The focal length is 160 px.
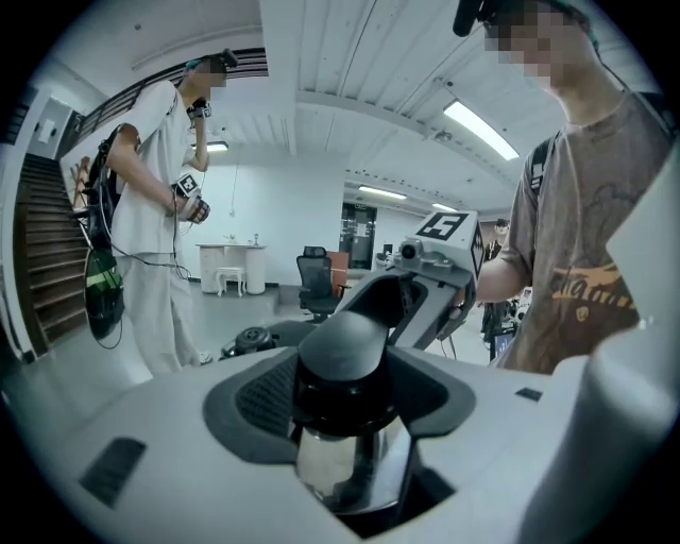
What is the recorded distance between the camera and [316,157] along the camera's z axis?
256.3 centimetres

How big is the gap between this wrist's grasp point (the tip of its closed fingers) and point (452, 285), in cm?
11.0

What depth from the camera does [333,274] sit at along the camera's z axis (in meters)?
2.877

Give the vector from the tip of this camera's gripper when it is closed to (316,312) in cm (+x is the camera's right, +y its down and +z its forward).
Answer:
(-28.7, 44.7, 170.5)

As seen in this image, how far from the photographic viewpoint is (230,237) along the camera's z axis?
7.897 feet

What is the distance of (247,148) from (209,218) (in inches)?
55.83

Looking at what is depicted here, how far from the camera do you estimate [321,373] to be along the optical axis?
0.259ft

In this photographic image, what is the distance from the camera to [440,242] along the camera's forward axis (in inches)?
5.98

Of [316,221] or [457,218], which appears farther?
[316,221]

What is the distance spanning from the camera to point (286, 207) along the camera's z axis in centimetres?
258.4

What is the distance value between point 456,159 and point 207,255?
14.458 feet

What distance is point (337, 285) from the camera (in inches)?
106.65

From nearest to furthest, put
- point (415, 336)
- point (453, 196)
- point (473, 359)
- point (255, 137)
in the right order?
point (415, 336), point (473, 359), point (255, 137), point (453, 196)

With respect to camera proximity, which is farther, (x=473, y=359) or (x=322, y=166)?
(x=322, y=166)

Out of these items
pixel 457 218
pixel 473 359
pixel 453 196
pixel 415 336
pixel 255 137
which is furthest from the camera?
pixel 453 196

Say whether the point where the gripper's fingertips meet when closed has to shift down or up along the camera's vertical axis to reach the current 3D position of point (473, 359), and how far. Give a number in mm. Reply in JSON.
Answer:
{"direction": "down", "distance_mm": 1124}

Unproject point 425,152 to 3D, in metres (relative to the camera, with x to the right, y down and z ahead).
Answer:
(1.455, -2.007, 2.170)

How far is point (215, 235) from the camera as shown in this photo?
2328mm

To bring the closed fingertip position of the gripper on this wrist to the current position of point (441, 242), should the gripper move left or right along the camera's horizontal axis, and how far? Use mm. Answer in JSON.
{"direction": "right", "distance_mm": 99}

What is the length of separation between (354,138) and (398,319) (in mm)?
2935

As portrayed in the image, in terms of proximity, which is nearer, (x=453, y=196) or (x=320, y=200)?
(x=320, y=200)

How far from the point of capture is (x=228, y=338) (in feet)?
4.054

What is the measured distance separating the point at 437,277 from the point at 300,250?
2.757m

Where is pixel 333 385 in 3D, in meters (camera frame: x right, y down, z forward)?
(-0.004, 0.063, 0.076)

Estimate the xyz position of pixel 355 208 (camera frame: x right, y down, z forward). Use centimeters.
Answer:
(54.5, -217.9, 544.7)

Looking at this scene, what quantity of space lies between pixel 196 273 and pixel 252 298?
1.341 meters

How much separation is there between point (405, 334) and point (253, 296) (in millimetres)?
2563
